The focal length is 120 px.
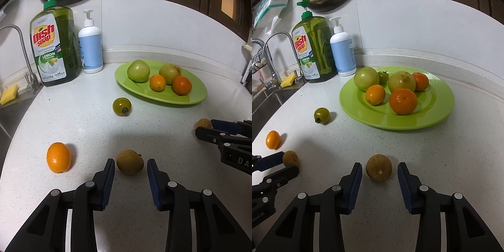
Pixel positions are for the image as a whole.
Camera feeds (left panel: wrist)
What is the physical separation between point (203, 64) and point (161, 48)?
7.60 inches

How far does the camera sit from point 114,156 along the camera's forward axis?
0.458 feet

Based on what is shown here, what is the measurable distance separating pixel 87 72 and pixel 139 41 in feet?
0.644

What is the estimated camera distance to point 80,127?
17.1 centimetres

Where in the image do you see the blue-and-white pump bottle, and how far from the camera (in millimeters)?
[90,50], 246 millimeters

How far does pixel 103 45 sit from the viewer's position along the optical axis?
12.42 inches

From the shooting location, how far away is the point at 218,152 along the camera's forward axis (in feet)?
0.454

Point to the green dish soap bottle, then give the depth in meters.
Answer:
(54,42), 0.183 meters

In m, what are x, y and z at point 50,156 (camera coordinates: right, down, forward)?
(-0.082, 0.031, 0.107)

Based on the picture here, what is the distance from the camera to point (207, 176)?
0.117 m

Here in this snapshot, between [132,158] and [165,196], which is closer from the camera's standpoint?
[165,196]

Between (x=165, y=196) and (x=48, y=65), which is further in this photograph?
(x=48, y=65)

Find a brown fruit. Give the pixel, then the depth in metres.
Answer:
(130, 160), 0.111 metres

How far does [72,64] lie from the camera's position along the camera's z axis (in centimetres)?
25.4

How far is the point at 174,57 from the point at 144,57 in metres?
0.109

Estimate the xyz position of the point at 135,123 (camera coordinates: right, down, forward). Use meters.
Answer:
(0.015, -0.003, 0.175)

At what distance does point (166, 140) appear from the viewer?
0.156 m

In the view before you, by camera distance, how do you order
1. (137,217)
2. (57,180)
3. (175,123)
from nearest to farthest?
(137,217)
(57,180)
(175,123)

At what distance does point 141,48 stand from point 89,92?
248 millimetres

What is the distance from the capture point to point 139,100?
0.702 ft
